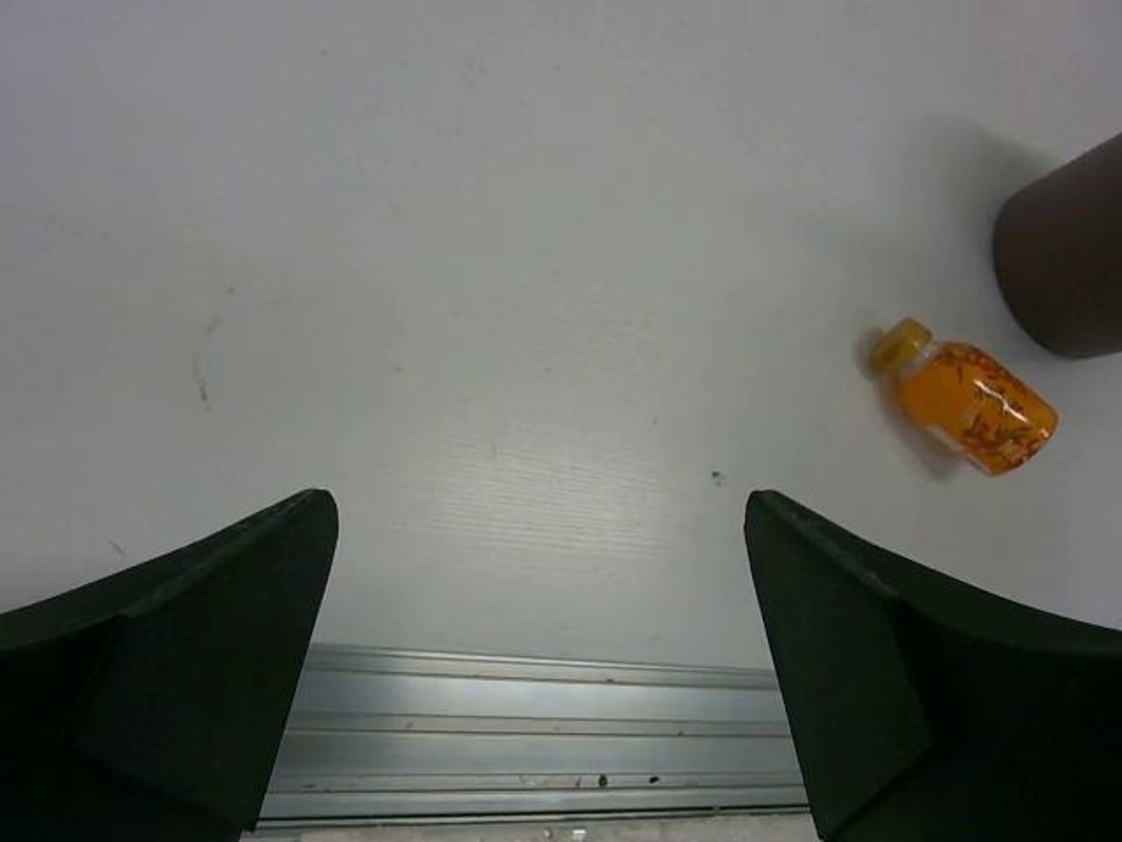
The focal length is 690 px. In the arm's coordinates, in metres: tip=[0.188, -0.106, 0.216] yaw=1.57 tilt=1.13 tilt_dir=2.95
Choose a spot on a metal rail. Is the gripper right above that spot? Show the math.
Metal rail: at (526, 739)
Going straight down, the gripper lands at: (402, 547)
Gap right in the picture ~ 0.070 m
Gap up in the picture ~ -0.100 m
Picture right, in the arm's axes = (cos(yaw), sin(yaw)) = (cos(1.57), sin(1.57)) = (0.001, 1.000)
Picture up, in the arm's axes = (-sin(yaw), cos(yaw)) = (-1.000, 0.001)
Move = gap right * picture right + gap up * picture up = 0.070 * (0.001, 1.000) + (-0.100) * (-1.000, 0.001) = (0.100, 0.070) m
Goal = tip + move = (0.188, -0.106) + (0.100, 0.070) = (0.288, -0.036) m
Distance to move = sqrt(0.100**2 + 0.070**2) = 0.122 m
Lined up (within 0.02 m)? 0.122 >= 0.02, so no
